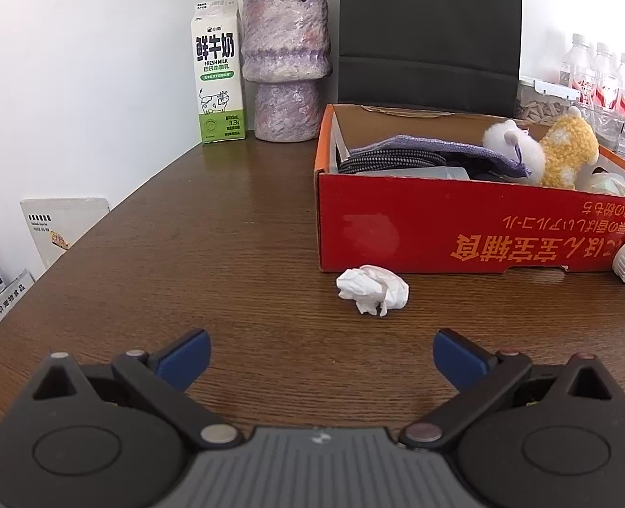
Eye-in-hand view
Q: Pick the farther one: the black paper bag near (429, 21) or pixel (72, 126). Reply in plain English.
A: My answer is pixel (72, 126).
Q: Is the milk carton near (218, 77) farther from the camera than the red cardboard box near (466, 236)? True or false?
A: true
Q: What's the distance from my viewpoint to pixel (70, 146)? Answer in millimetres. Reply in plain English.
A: It's 682mm away.
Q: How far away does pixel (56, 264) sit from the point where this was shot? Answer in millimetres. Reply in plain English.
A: Maybe 255mm.
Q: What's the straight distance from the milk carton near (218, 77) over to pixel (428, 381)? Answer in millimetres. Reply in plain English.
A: About 498mm.
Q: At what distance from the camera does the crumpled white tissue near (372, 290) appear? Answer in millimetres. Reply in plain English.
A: Depth: 187mm.
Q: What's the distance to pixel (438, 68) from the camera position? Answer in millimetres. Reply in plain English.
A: About 402mm from the camera.
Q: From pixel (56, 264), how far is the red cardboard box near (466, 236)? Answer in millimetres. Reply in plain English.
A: ~333mm
